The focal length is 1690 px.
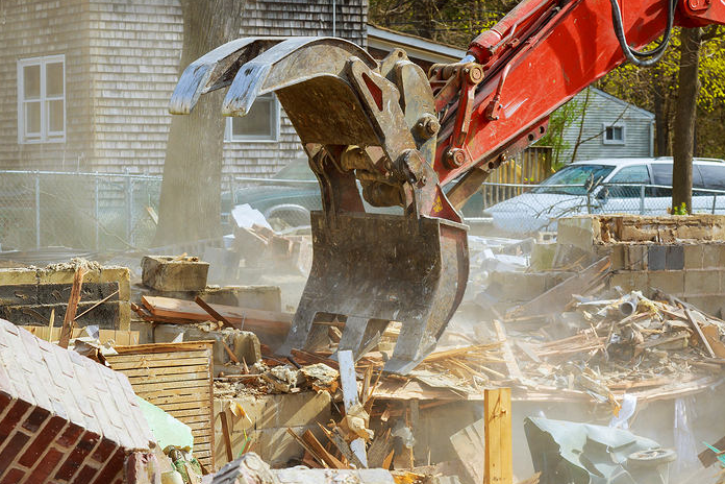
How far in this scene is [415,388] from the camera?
11.6 m

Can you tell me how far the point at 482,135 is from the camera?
12.3 m

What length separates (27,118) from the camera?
3427 centimetres

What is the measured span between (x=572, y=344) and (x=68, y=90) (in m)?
19.0

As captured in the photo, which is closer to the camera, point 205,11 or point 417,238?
point 417,238

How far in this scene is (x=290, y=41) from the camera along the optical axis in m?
10.3

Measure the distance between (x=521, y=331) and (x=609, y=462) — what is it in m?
5.10

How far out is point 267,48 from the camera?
1071 cm

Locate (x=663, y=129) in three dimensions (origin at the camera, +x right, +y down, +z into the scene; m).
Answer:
(10.90, -4.06, 61.38)

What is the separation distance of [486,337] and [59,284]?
4.05 meters

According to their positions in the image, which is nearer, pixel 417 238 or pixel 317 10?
pixel 417 238

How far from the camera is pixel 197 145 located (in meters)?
22.8

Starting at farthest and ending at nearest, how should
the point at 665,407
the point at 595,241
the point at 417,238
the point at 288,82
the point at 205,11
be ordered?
1. the point at 205,11
2. the point at 595,241
3. the point at 665,407
4. the point at 417,238
5. the point at 288,82

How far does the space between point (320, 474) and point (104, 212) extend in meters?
22.9

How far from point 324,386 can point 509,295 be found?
7.24m

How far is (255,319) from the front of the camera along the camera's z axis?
1340cm

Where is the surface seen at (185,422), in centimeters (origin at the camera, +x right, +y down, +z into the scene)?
(-110, 112, 1047)

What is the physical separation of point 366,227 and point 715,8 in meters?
3.34

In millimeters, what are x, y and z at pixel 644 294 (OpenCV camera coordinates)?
(2882, 538, 17301)

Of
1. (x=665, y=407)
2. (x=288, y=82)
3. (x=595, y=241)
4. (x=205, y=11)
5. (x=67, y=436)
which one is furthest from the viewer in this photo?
(x=205, y=11)

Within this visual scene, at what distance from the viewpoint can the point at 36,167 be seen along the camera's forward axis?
33552 millimetres

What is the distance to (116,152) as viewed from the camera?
32.0 metres

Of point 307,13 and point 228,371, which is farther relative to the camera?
point 307,13
